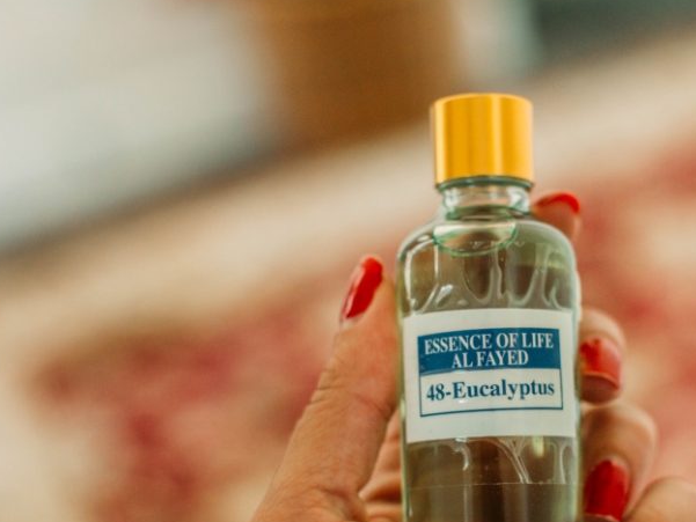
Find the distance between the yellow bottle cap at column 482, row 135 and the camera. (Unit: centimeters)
It's roughly 36.0 cm from the lens.

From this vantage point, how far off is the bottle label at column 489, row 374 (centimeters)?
It's about 34.5 cm away.

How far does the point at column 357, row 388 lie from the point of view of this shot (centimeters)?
It's about 36.3 cm away.

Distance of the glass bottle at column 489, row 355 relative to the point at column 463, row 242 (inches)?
That's roughly 1.3 in.

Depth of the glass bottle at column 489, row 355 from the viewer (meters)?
About 0.345 m.

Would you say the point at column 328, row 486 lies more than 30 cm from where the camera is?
yes

